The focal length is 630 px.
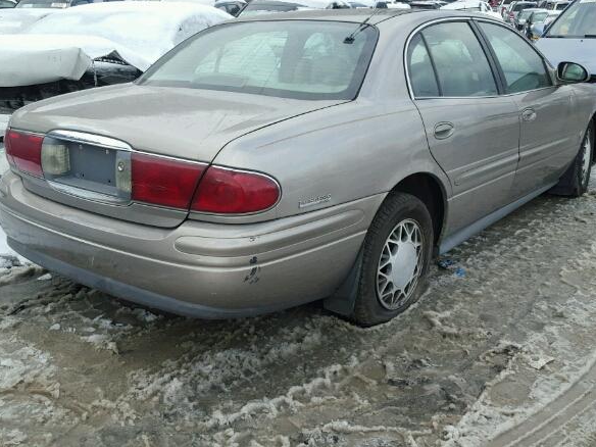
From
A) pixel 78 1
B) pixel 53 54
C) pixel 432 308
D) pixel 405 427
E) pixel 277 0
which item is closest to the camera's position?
pixel 405 427

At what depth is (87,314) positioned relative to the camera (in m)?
3.19

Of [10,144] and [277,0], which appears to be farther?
[277,0]

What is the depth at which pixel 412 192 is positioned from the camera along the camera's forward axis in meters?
3.23

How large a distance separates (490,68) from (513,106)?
28cm

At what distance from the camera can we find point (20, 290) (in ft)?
11.3

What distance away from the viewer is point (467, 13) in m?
3.97

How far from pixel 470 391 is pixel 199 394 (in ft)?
3.74

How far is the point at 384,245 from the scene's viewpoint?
2962mm

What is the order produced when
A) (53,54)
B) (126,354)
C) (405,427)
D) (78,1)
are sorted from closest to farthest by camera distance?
(405,427) < (126,354) < (53,54) < (78,1)

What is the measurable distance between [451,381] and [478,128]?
58.1 inches

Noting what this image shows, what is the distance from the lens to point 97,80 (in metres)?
4.99

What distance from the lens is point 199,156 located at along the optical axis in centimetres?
232

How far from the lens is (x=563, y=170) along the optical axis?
4919 mm

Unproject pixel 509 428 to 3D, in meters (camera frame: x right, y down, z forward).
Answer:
(0.82, 0.79, 2.41)

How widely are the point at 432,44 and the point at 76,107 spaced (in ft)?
6.21

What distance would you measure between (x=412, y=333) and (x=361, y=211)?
770mm

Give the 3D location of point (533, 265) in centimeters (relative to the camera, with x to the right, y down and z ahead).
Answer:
(149, 27, 393)

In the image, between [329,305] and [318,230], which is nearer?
[318,230]

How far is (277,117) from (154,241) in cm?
70

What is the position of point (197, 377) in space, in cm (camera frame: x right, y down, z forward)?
(-43, 66, 270)

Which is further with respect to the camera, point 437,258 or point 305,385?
point 437,258

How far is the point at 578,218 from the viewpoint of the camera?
15.9ft
